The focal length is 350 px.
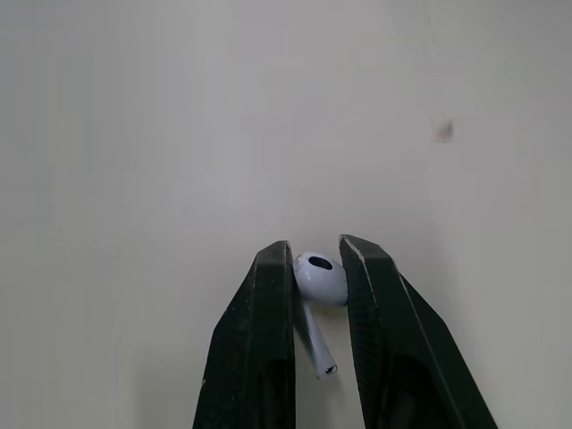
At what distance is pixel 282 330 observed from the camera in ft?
0.209

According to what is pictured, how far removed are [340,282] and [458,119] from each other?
0.075m

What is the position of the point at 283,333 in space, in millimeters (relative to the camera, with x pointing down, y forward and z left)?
(21, 63, 1)

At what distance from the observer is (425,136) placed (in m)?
0.117

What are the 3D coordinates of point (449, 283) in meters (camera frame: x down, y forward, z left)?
(0.020, 0.105, -0.049)

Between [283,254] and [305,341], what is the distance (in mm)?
22

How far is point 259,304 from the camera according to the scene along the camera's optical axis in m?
0.068

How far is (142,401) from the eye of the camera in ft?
0.258

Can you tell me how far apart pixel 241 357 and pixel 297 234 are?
0.047 meters

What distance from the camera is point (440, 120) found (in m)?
0.119

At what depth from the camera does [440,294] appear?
10.3cm

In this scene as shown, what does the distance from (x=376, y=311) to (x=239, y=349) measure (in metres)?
0.027

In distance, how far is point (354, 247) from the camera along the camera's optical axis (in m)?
0.086

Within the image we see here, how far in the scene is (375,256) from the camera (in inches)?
3.11

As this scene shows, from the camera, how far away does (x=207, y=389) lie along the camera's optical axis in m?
0.057

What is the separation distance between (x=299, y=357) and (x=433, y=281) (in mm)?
46

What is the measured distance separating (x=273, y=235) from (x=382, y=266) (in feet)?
0.120

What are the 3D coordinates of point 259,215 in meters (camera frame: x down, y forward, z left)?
(0.000, 0.104, 0.008)
